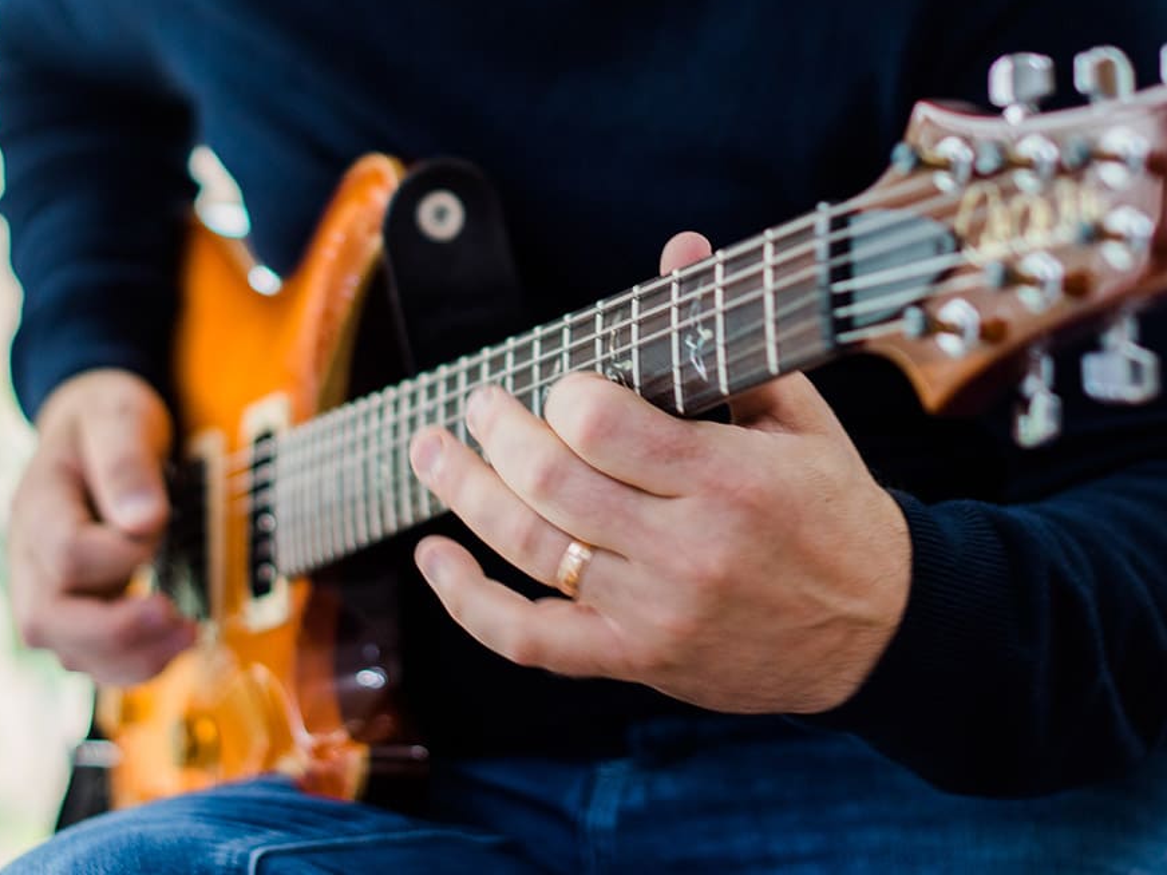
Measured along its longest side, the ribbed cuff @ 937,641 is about 8.9 centimeters.
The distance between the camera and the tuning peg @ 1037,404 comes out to 63.6 centimeters.
